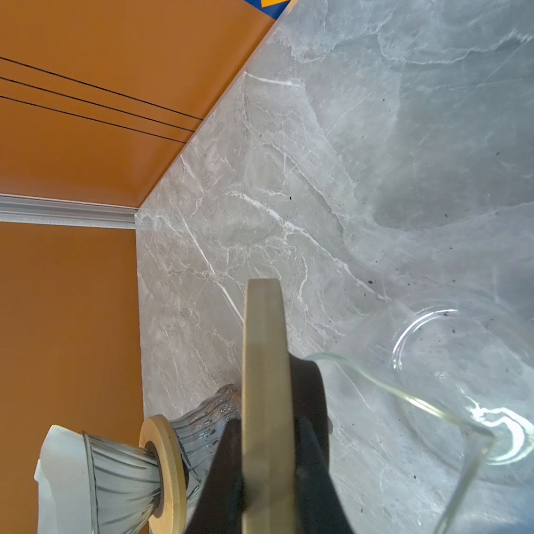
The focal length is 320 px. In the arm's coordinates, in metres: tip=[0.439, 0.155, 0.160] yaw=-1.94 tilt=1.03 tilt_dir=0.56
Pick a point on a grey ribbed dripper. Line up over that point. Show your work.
Grey ribbed dripper: pixel (121, 485)
Where the gripper would land: (474, 357)
Offset right in the picture ~ -0.206 m
Offset up in the picture ~ -0.112 m
Picture right, in the arm's axes = (cos(yaw), sin(yaw)) = (cos(-1.94), sin(-1.94)) = (-0.361, -0.933)
Picture up, in the arm's axes = (-sin(yaw), cos(yaw)) = (0.933, -0.361)
Move = offset right * picture right + offset up * picture up = -0.206 * (-0.361, -0.933) + (-0.112) * (0.933, -0.361) = (-0.030, 0.233) m
New position = tip + move = (0.439, 0.155) + (-0.030, 0.233) = (0.409, 0.388) m
Distance to move = sqrt((-0.030)**2 + 0.233**2) = 0.235 m
Lined up before the move (within 0.02 m)? 0.235 >= 0.02, so no
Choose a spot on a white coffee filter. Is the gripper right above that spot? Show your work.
White coffee filter: pixel (51, 468)
Where the gripper would land: (474, 357)
Offset right in the picture ~ -0.223 m
Offset up in the picture ~ -0.091 m
Picture right, in the arm's axes = (cos(yaw), sin(yaw)) = (cos(-1.94), sin(-1.94)) = (-0.361, -0.933)
Picture up, in the arm's axes = (-sin(yaw), cos(yaw)) = (0.933, -0.361)
Move = offset right * picture right + offset up * picture up = -0.223 * (-0.361, -0.933) + (-0.091) * (0.933, -0.361) = (-0.004, 0.241) m
New position = tip + move = (0.439, 0.155) + (-0.004, 0.241) = (0.435, 0.396) m
Distance to move = sqrt((-0.004)**2 + 0.241**2) = 0.241 m
Lined up (within 0.02 m)? 0.241 >= 0.02, so no
